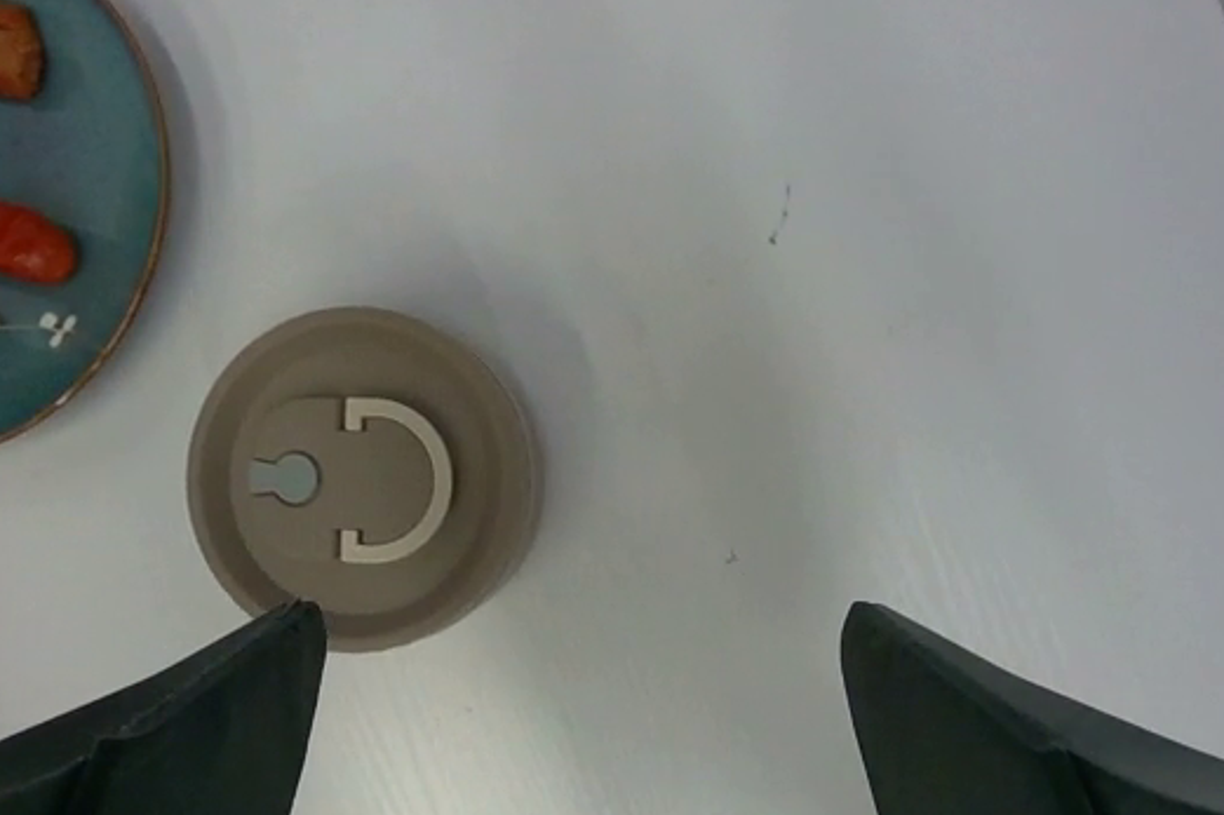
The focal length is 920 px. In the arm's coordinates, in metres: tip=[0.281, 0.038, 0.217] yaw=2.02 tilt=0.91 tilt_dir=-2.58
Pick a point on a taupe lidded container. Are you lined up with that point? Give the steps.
Taupe lidded container: pixel (362, 477)
Going straight down, the gripper lands at: (665, 574)
Gap right in the image ≈ -0.094 m
Gap up in the image ≈ 0.034 m
Image right, in the arm's axes = (cos(yaw), sin(yaw)) = (cos(2.02), sin(2.02)) = (-0.434, 0.901)
Image up, in the arm's axes = (-sin(yaw), cos(yaw)) = (-0.901, -0.434)
Move = gap right × image right + gap up × image up = -0.094 × (-0.434, 0.901) + 0.034 × (-0.901, -0.434) = (0.010, -0.099) m
New position = tip + move = (0.281, 0.038) + (0.010, -0.099) = (0.291, -0.061) m
Length of the move = √(0.010² + (-0.099)²) = 0.100 m
Lined up (within 0.02 m)? 0.100 ≥ 0.02, so no
